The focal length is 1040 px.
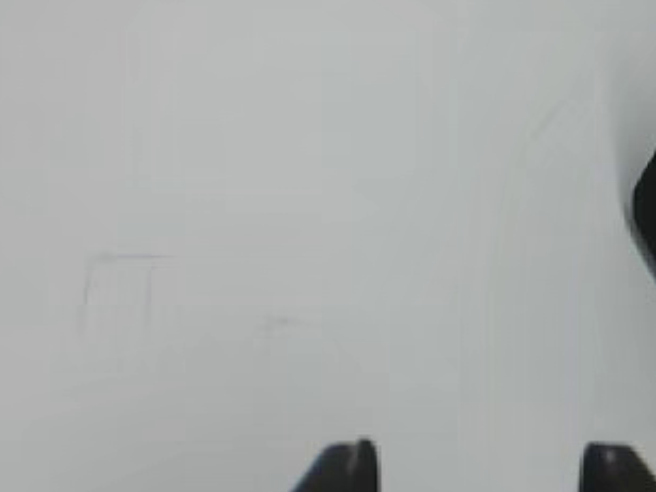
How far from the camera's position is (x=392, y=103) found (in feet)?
1.61

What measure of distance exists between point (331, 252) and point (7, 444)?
0.451 ft

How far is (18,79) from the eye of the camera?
486mm

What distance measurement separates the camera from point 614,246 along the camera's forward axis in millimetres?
432

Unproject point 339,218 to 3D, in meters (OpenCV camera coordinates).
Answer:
(0.005, -0.012, 0.439)

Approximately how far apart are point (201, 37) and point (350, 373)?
206 millimetres

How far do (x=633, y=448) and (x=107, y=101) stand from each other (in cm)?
27.2

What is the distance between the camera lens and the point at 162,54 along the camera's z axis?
0.50m

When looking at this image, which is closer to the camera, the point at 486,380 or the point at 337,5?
the point at 486,380

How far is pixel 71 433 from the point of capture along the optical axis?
1.205ft

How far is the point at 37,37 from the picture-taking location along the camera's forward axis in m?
0.51

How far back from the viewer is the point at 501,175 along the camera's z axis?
1.507ft

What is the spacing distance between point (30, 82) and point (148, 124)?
2.30 inches

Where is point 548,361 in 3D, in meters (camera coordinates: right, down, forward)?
(0.084, 0.044, 0.394)

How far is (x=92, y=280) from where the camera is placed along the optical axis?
0.41 metres

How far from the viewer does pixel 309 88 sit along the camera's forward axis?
49.4 centimetres

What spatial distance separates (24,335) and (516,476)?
0.599ft

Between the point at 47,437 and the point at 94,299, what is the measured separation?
5.9cm

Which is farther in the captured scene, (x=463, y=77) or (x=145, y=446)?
(x=463, y=77)

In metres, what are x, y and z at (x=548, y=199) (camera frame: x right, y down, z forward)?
(0.097, -0.021, 0.451)
